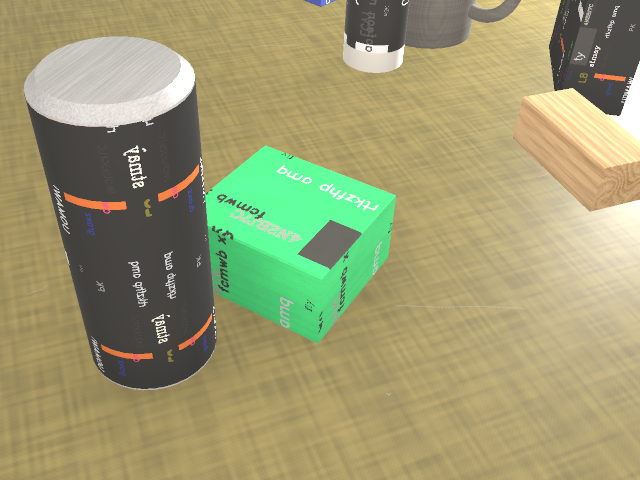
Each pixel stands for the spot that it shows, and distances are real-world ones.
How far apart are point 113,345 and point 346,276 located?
103 mm

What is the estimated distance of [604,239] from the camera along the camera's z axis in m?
0.384

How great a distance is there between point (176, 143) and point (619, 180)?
0.264 metres

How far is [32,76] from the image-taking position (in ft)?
0.738

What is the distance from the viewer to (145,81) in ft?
0.734

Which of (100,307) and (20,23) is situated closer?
(100,307)

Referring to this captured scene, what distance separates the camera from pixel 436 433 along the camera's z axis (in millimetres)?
289

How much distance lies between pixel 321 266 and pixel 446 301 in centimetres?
7.7

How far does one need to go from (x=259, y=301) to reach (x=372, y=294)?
5.6 centimetres

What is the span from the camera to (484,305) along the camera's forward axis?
0.344 m

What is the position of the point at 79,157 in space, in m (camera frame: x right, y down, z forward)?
(-0.073, -0.025, 0.220)

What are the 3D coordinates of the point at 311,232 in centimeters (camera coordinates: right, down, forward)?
(-0.4, -0.3, 31.6)

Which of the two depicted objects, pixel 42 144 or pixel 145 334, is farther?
pixel 145 334

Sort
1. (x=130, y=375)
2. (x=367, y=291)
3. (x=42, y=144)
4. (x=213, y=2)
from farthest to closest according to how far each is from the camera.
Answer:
(x=213, y=2) > (x=367, y=291) > (x=130, y=375) > (x=42, y=144)

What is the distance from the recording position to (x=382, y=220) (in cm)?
33.6

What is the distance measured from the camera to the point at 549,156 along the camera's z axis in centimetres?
42.4

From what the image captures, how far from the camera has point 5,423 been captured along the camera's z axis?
0.935ft

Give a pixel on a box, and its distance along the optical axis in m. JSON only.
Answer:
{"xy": [295, 239], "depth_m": 0.312}
